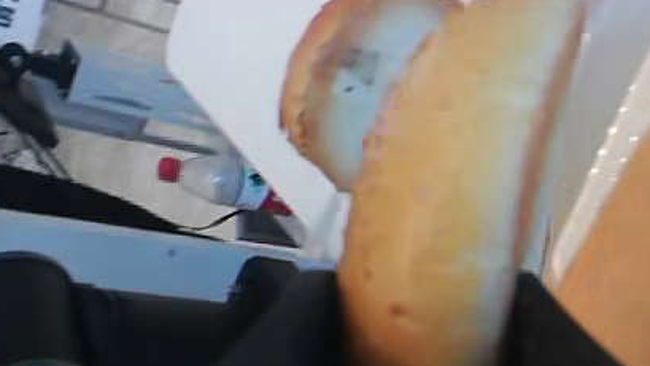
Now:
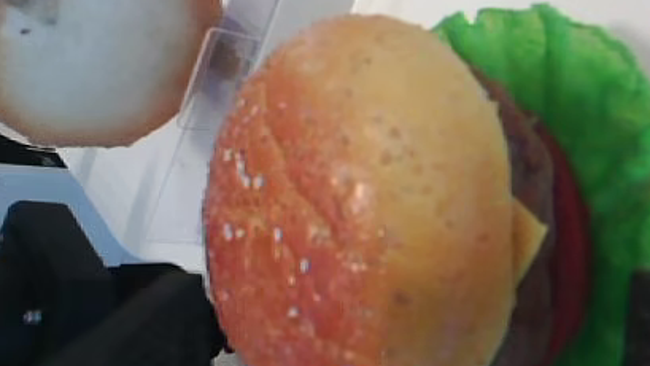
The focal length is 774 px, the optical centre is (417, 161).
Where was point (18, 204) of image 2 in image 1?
[254, 260]
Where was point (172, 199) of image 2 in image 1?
hidden
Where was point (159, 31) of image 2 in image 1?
hidden
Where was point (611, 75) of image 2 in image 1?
out of view
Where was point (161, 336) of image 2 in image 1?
on the gripper
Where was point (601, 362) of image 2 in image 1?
out of view
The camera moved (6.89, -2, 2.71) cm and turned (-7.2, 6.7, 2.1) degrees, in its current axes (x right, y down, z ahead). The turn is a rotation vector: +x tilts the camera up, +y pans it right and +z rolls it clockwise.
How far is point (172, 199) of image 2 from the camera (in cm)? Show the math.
Match in image 1: hidden, so can't triangulate
Depth by eye: about 33.7 cm
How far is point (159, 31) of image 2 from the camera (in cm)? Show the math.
Match in image 1: hidden, so can't triangulate
Depth by eye: about 28.6 cm
